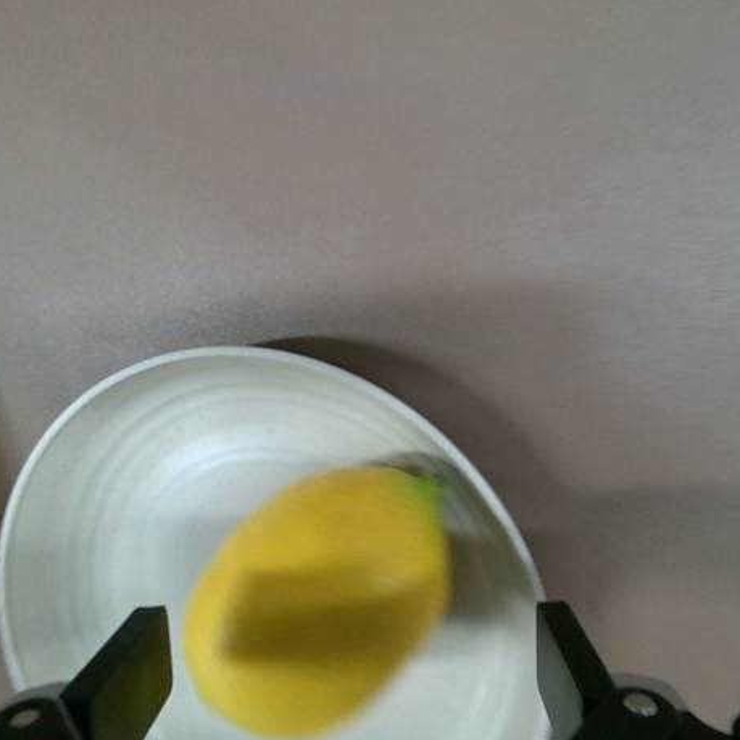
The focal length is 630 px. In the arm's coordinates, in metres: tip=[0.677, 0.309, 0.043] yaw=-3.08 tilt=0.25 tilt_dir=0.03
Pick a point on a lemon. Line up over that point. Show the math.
Lemon: at (320, 615)
Going straight down, the gripper lands at: (354, 611)
Gap right in the image ≈ -0.005 m
Gap up in the image ≈ 0.004 m
Image right, in the arm's axes = (cos(yaw), sin(yaw)) = (cos(-3.08), sin(-3.08)) = (-0.998, -0.062)
Image up, in the arm's axes = (-sin(yaw), cos(yaw)) = (0.062, -0.998)
Move = gap right * image right + gap up * image up = -0.005 * (-0.998, -0.062) + 0.004 * (0.062, -0.998) = (0.005, -0.004) m
New position = tip + move = (0.677, 0.309) + (0.005, -0.004) = (0.682, 0.305) m
Length of the move = sqrt(0.005^2 + (-0.004)^2) = 0.006 m
Lined up before the move (within 0.02 m)? 0.006 < 0.02, so yes
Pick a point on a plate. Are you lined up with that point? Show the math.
Plate: at (116, 497)
Going straight down, the gripper lands at: (354, 611)
Gap right in the image ≈ -0.094 m
Gap up in the image ≈ 0.017 m
Image right, in the arm's axes = (cos(yaw), sin(yaw)) = (cos(-3.08), sin(-3.08)) = (-0.998, -0.062)
Image up, in the arm's axes = (-sin(yaw), cos(yaw)) = (0.062, -0.998)
Move = gap right * image right + gap up * image up = -0.094 * (-0.998, -0.062) + 0.017 * (0.062, -0.998) = (0.095, -0.011) m
New position = tip + move = (0.677, 0.309) + (0.095, -0.011) = (0.772, 0.298) m
Length of the move = sqrt(0.095^2 + (-0.011)^2) = 0.096 m
Lined up (within 0.02 m)? 0.096 >= 0.02, so no
